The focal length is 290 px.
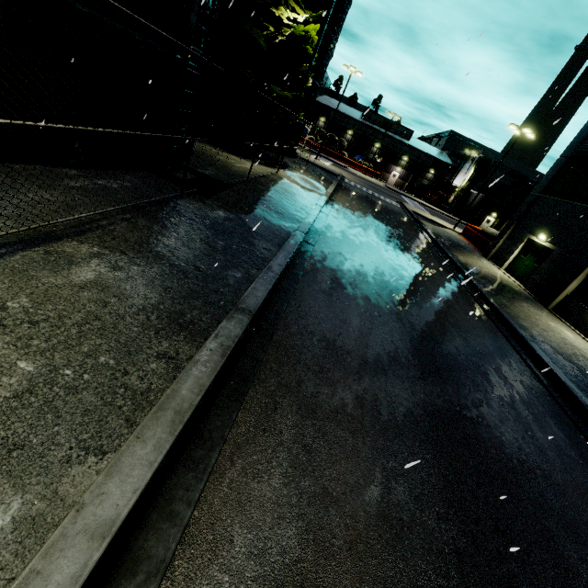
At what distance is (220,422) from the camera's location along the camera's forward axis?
306 cm

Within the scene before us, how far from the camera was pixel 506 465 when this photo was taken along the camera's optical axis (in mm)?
4340

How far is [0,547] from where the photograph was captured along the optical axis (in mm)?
1978

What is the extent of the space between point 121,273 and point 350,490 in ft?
13.6

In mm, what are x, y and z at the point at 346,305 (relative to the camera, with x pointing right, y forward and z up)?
(1193, 6637, -259)

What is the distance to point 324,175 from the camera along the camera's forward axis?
27.8 metres

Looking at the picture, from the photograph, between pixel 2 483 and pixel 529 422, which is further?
pixel 529 422

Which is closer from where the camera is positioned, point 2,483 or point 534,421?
point 2,483

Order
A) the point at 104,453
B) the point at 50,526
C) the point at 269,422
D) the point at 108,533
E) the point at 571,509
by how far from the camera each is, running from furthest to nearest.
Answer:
the point at 571,509, the point at 269,422, the point at 104,453, the point at 50,526, the point at 108,533

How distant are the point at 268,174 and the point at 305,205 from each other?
317 cm

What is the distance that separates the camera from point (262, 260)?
23.9 ft

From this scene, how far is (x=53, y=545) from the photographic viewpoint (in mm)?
1754

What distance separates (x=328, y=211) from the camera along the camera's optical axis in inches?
551

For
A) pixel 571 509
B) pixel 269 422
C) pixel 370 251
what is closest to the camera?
pixel 269 422

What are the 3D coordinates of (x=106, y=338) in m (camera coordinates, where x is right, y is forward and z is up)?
(-2.26, 3.54, -0.54)

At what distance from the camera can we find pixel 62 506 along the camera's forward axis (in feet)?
7.41

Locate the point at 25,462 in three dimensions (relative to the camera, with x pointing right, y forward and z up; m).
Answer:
(-2.17, 2.38, -1.36)

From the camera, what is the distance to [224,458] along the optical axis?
2.84 metres

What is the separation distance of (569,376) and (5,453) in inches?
501

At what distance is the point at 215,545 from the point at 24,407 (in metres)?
2.06

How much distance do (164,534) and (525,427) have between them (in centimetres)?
612

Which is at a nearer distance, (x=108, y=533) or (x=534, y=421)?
(x=108, y=533)

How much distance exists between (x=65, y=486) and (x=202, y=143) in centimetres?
1640
